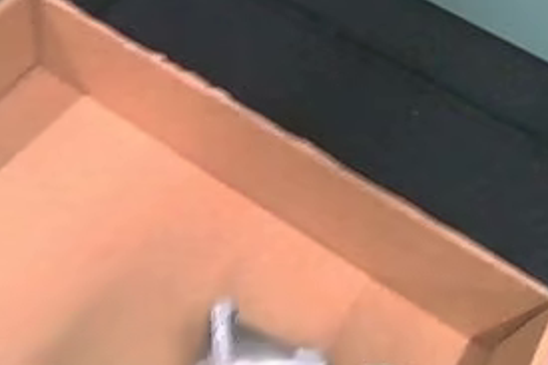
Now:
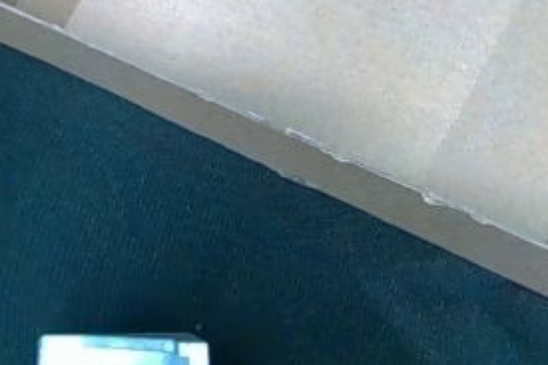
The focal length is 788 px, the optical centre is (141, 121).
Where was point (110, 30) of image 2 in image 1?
out of view
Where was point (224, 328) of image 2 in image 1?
out of view
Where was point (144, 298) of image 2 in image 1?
out of view
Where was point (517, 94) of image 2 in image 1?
out of view
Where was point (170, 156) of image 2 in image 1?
out of view
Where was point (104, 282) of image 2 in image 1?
out of view
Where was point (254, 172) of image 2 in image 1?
out of view
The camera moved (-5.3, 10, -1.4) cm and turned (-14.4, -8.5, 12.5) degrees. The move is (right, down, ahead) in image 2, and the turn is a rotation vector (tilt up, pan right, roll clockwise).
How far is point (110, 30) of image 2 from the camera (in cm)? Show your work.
In image 1: out of view, so can't triangulate
Depth ≈ 25.5 cm
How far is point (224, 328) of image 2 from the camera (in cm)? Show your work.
In image 1: out of view, so can't triangulate
Depth ≈ 21.6 cm
